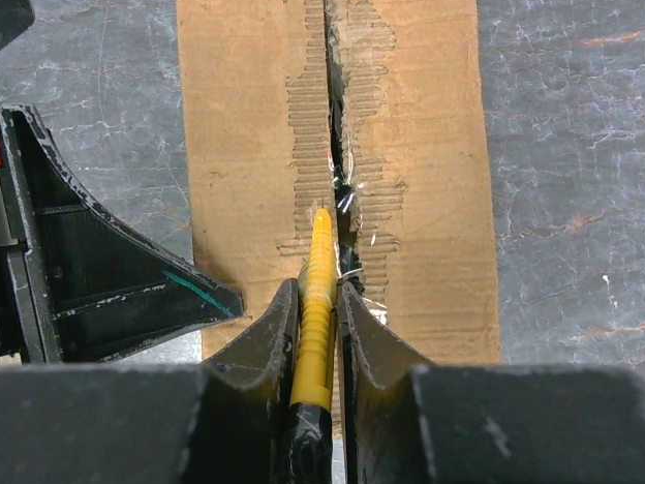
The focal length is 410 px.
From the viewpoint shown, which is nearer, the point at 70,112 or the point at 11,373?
the point at 11,373

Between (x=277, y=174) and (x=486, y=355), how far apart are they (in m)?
0.134

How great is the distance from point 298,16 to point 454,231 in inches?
5.11

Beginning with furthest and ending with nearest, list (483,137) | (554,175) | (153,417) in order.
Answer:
(554,175)
(483,137)
(153,417)

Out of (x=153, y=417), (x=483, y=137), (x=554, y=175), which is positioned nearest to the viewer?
(x=153, y=417)

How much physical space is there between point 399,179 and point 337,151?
1.33 inches

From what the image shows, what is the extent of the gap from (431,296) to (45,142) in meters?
0.171

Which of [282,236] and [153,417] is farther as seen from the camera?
[282,236]

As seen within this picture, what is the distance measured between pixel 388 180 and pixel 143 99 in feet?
0.955

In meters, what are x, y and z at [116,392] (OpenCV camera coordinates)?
(-0.017, 0.012, 0.033)

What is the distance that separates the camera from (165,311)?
177 mm

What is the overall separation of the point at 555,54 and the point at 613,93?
0.064m

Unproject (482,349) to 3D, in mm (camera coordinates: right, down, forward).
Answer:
(76, 51, 192)

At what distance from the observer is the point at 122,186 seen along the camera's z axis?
379 mm

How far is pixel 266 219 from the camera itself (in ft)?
0.658

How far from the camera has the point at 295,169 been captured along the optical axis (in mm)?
201

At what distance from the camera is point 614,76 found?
0.369 metres

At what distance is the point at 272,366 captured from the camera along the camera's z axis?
7.6 centimetres

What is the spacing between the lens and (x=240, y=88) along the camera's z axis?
198 millimetres

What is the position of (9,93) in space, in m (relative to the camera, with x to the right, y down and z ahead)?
(-0.300, -0.143, 0.385)

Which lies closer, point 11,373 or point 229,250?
point 11,373

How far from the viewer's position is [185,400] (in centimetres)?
3.3

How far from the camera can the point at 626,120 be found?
1.206 ft
